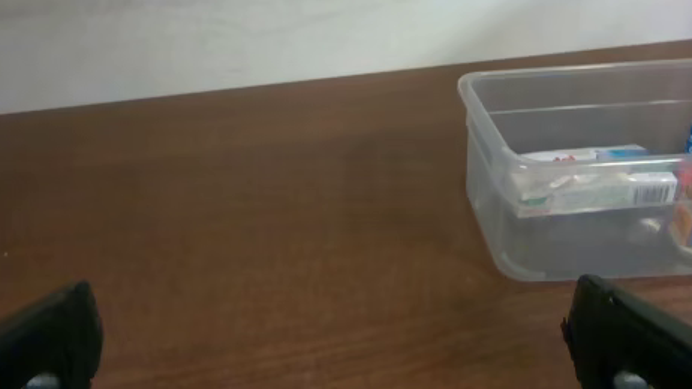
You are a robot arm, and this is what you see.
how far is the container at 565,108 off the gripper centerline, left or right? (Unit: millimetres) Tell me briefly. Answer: About 178 mm right.
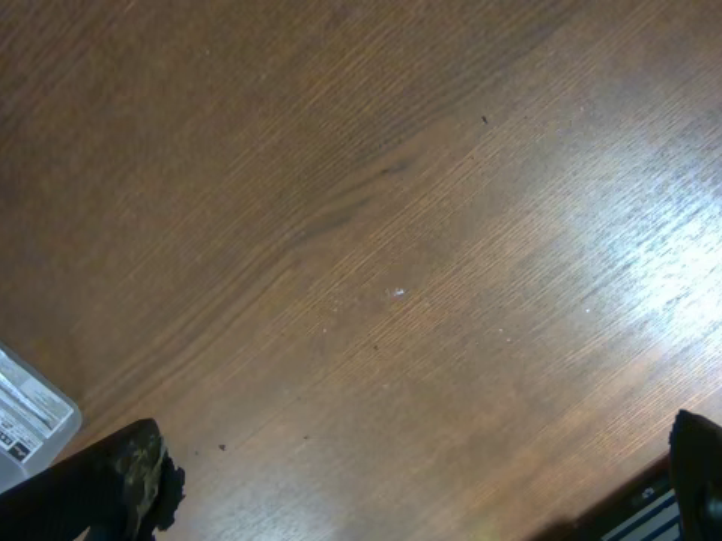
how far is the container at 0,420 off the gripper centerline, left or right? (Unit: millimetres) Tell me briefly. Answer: About 231 mm left.
